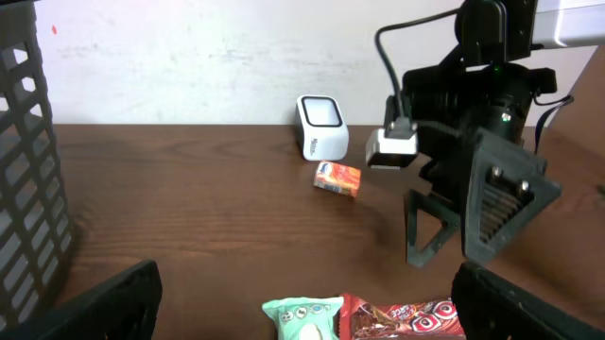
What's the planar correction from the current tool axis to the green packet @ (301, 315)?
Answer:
Correction is 0.3 cm left and 19.0 cm down.
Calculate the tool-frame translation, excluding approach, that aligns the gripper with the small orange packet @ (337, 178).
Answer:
Go 5.4 cm right and 16.6 cm down.
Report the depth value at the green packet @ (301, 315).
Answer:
Maybe 30.3 cm.
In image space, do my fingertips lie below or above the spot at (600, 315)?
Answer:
The fingertips appear above the spot at (600, 315) in the image.
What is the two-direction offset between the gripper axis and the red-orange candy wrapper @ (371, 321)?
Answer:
It needs 7.3 cm right and 22.3 cm down.
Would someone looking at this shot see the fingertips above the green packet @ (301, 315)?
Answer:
Yes.
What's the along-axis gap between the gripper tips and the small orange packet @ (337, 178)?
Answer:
Close to 38.7 cm.
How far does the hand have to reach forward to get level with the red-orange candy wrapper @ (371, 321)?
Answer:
I'd say 15.6 cm.
